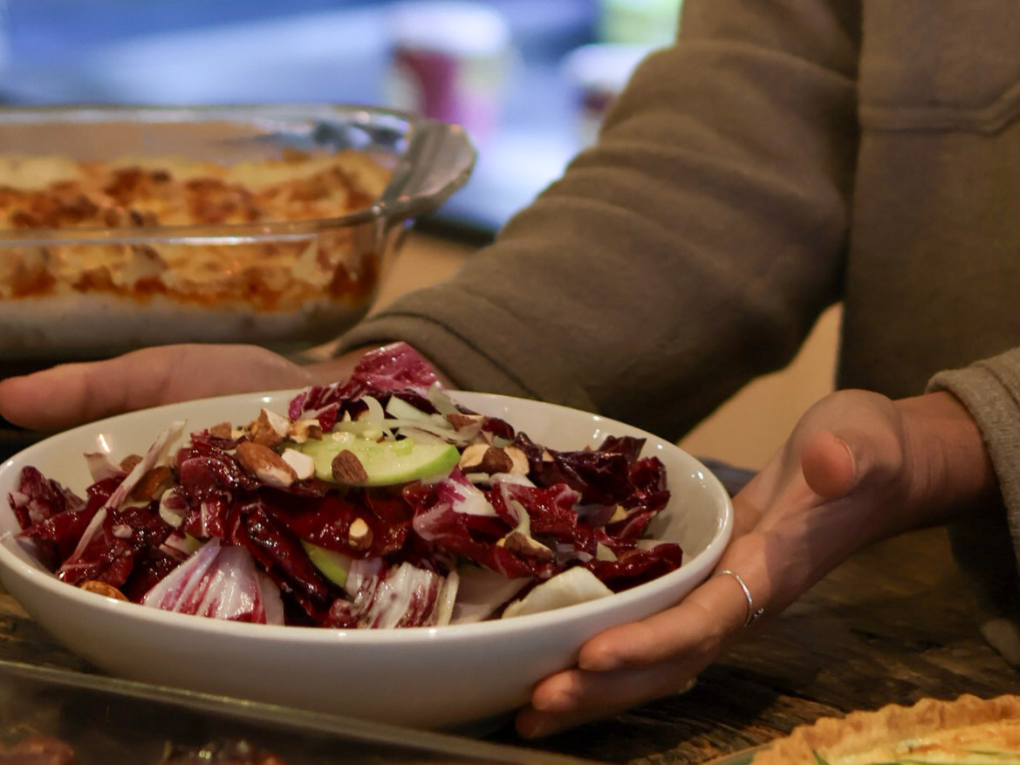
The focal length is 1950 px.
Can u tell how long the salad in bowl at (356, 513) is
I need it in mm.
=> 210 millimeters
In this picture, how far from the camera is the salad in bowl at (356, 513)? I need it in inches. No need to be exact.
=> 25 inches
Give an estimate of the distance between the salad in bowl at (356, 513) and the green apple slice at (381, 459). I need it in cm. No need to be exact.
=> 2 centimeters
